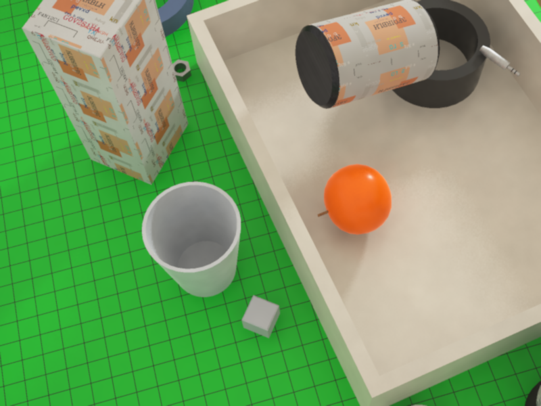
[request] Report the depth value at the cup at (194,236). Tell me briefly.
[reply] About 69.5 centimetres.
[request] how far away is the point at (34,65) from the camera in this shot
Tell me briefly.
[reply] Approximately 80.8 centimetres.
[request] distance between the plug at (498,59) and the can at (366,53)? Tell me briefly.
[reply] Close to 15.7 centimetres.
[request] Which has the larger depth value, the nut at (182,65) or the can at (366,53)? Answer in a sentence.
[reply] The nut sits farther back.
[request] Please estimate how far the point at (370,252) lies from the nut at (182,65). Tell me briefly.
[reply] About 28.2 centimetres.
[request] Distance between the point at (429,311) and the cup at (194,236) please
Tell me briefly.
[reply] ~22.2 centimetres
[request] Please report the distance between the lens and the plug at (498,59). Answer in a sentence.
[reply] The plug at (498,59) sits about 71.5 centimetres away.
